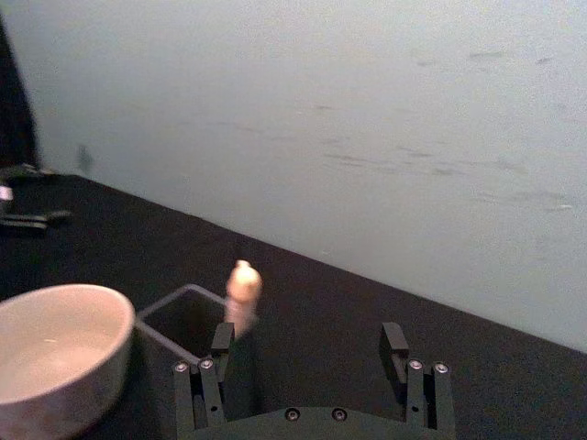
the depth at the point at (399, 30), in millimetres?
The camera is 381 mm from the point at (399, 30).
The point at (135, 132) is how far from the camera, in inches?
I'd estimate 27.2 in.
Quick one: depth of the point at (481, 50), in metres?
0.347 m, roughly.
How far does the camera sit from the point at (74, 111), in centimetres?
It's roughly 78.4 cm from the lens.
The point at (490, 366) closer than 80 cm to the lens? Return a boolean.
true
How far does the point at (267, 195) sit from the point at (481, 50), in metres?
They're about 0.334 m apart.
